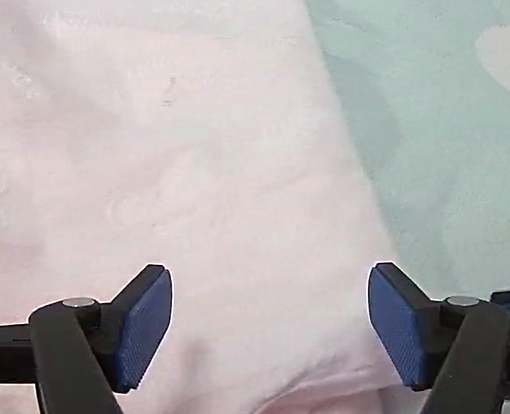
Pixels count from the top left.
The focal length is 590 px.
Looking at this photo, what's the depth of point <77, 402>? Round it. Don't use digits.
Three inches.

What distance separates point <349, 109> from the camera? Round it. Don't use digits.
Thirteen inches.

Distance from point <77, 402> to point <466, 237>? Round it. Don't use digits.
Ten inches.

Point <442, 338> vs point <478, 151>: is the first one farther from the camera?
No.

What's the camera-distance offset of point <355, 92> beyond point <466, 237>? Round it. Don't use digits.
Two inches.

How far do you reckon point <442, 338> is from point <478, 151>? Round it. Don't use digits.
Nine inches.

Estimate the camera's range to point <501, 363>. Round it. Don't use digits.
Three inches.

